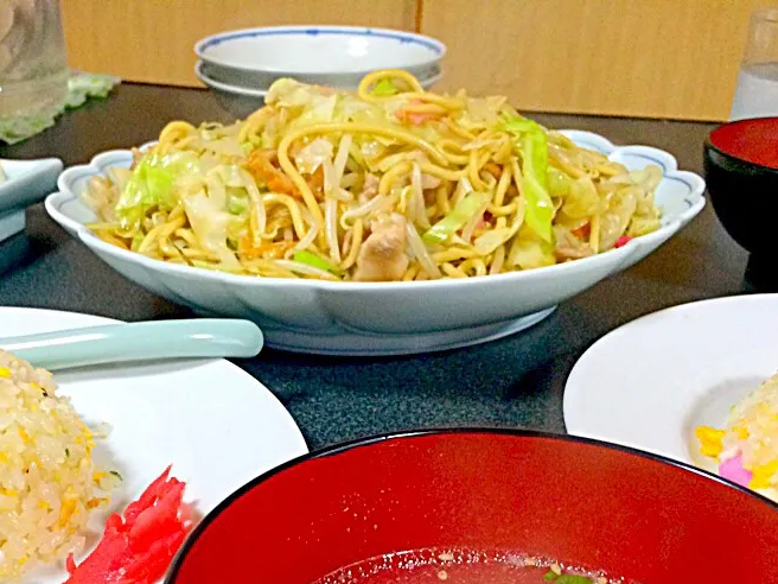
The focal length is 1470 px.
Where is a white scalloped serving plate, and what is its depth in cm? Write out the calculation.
Location: (388, 302)
Endpoints: (75, 235), (701, 207)
Apparent span = √((701 - 75)² + (235 - 207)²) = 627 px
Real span ≈ 21.8 cm
Distance = focal length × real span / apparent span = 1470 × 21.8 / 627 = 51.1 cm
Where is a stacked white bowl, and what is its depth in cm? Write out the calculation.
Location: (307, 59)
Endpoints: (196, 69), (442, 50)
Apparent span = √((442 - 196)² + (69 - 50)²) = 247 px
Real span ≈ 14.0 cm
Distance = focal length × real span / apparent span = 1470 × 14.0 / 247 = 83.3 cm
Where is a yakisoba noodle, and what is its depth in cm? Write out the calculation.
Location: (372, 189)
Endpoints: (88, 189), (652, 189)
Apparent span = 652 - 88 = 564 px
Real span ≈ 21.4 cm
Distance = focal length × real span / apparent span = 1470 × 21.4 / 564 = 55.8 cm
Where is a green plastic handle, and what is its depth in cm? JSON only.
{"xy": [138, 343], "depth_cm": 49.2}
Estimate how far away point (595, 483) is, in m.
0.367
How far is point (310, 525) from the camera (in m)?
0.364
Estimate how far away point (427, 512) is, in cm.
37.4
